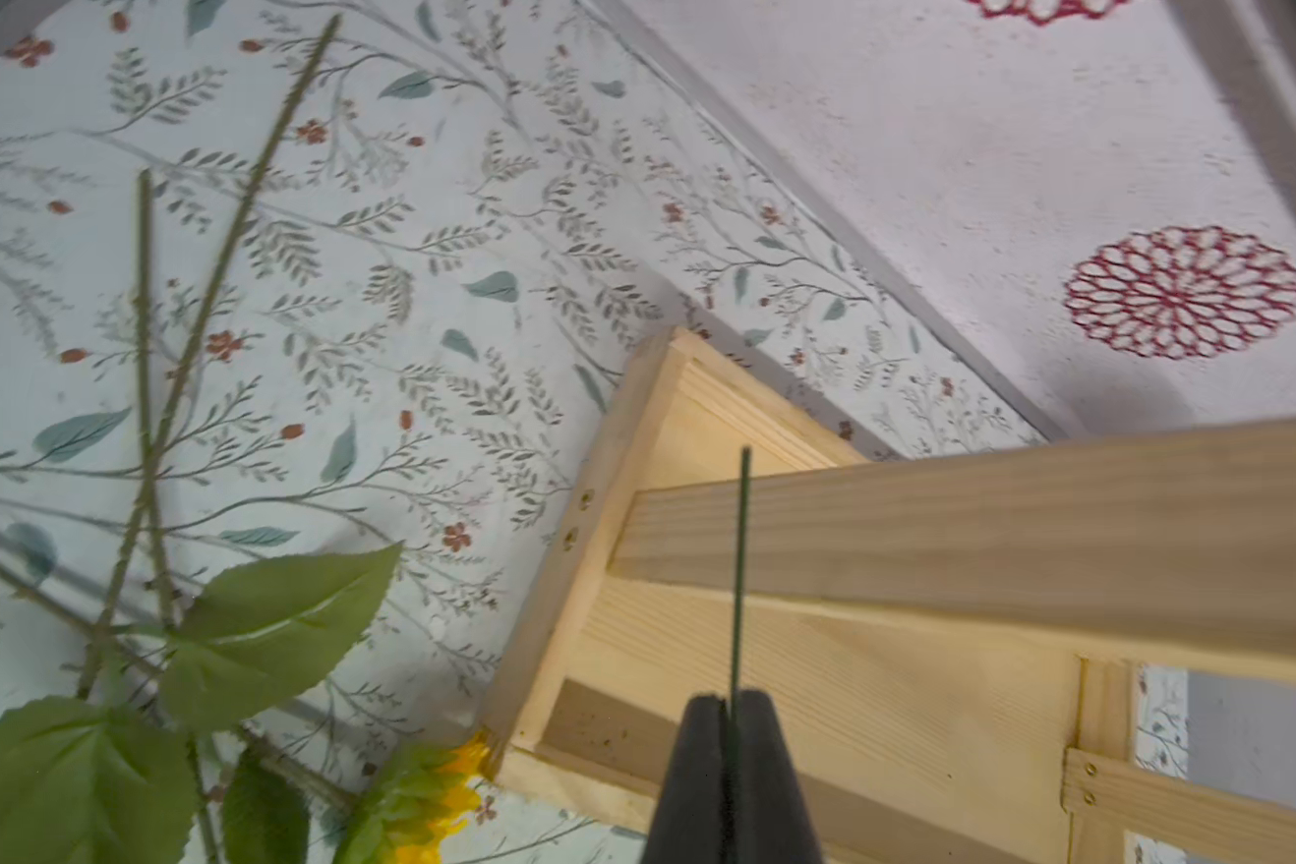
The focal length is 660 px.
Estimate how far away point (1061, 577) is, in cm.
15.9
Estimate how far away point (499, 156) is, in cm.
39.9
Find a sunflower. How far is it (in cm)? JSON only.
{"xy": [419, 799], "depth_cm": 27.0}
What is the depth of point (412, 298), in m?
0.355
